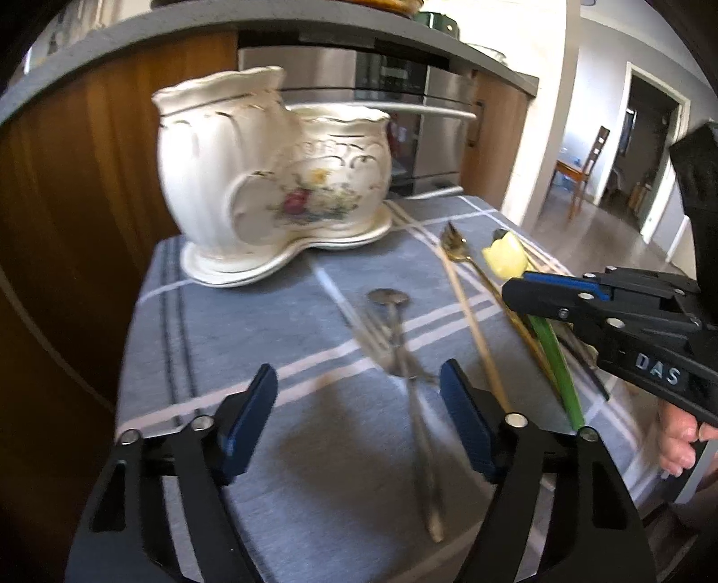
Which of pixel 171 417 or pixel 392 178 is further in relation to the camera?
pixel 392 178

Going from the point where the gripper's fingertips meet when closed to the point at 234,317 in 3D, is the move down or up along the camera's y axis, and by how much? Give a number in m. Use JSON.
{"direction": "up", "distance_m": 0.020}

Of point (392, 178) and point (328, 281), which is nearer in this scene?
point (328, 281)

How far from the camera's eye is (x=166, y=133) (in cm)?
10.9

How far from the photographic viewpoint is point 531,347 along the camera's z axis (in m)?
0.174

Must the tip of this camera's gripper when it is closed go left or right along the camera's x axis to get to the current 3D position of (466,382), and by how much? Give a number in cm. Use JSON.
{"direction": "right", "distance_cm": 4.1}

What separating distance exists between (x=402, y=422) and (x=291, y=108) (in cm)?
38.9

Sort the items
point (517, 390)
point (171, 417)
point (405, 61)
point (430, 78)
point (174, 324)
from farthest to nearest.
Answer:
point (430, 78) → point (405, 61) → point (174, 324) → point (517, 390) → point (171, 417)

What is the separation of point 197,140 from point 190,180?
23 millimetres

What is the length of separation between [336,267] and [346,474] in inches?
6.22

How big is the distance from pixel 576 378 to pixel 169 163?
30.9 centimetres

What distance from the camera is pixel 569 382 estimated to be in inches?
5.02

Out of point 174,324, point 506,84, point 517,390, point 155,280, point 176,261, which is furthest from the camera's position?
point 506,84

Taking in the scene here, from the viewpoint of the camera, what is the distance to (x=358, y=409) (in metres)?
0.141

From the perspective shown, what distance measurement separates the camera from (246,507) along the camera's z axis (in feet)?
0.311

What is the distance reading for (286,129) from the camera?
141 mm

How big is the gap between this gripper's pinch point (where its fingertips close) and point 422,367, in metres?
0.051

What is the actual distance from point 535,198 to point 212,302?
127.0 cm

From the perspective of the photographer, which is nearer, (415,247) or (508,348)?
(508,348)

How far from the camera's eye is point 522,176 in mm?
912

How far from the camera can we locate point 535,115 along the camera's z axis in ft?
2.386

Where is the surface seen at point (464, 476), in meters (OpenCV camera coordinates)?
(0.054, 0.092, 0.113)

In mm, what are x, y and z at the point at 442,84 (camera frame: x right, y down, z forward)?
(192, -488, 476)

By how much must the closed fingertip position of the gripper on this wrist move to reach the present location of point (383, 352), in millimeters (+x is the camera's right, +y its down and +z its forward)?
(16, 0, 38)

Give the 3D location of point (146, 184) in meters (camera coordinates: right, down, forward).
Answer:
(-0.297, -0.157, 0.277)

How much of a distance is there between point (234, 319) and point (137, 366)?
0.082 meters

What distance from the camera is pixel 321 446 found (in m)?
0.124
